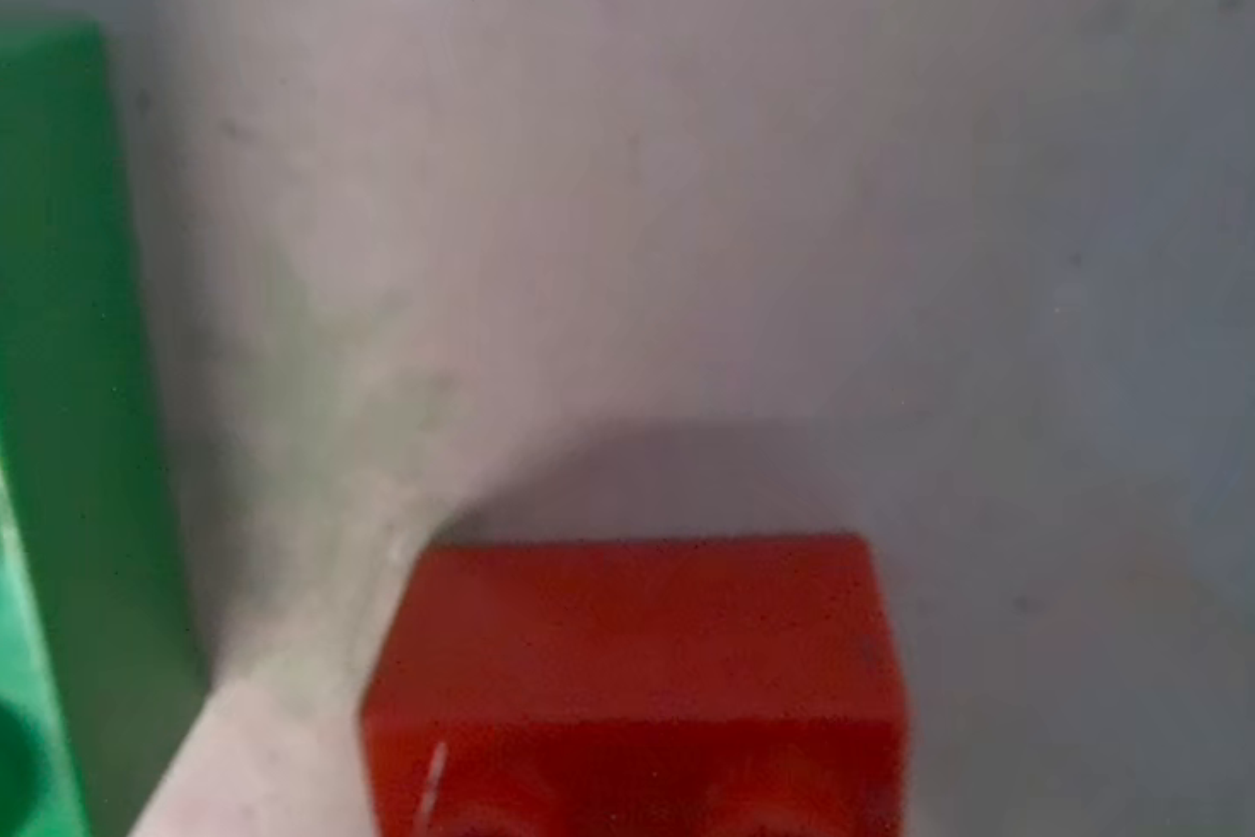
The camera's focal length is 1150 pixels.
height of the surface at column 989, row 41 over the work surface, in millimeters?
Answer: 0 millimeters.
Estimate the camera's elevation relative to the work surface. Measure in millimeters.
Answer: 72 millimeters.
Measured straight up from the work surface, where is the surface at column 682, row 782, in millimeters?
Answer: 19 millimeters.
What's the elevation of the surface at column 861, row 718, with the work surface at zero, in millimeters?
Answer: 19 millimeters.
